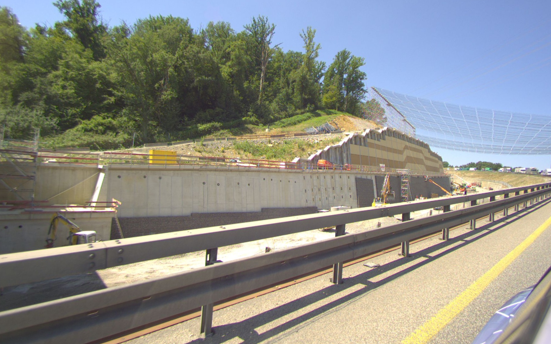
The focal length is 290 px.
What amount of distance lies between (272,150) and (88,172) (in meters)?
35.9

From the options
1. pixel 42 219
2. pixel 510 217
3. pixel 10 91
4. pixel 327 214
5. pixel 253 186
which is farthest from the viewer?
pixel 10 91

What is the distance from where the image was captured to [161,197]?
3184cm

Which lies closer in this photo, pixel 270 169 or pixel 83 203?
pixel 83 203

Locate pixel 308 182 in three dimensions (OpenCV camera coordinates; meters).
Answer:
(5.74, 1.69, 50.24)

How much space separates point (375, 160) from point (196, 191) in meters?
57.4

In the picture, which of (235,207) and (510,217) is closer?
(510,217)

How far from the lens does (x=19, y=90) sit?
57.8 m

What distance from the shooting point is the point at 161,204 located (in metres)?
31.7

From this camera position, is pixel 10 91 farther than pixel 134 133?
Yes

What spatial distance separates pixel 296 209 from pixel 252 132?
33.0 meters

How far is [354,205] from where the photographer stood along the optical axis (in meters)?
60.1

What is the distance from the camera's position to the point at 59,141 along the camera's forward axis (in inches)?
1847

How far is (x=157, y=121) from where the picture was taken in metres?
65.9

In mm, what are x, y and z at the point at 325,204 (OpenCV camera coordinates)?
(9440, 5891, 54196)

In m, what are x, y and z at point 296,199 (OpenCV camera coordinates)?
(3.38, 4.34, 46.78)

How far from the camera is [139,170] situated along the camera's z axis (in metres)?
30.6

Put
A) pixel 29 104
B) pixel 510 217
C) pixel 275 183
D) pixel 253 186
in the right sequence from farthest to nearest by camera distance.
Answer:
1. pixel 29 104
2. pixel 275 183
3. pixel 253 186
4. pixel 510 217

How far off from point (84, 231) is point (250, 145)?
3973 centimetres

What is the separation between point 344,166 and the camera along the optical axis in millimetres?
59230

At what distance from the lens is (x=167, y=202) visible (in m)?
32.2

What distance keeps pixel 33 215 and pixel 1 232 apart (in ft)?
6.87

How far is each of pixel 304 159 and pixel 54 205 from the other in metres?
41.2
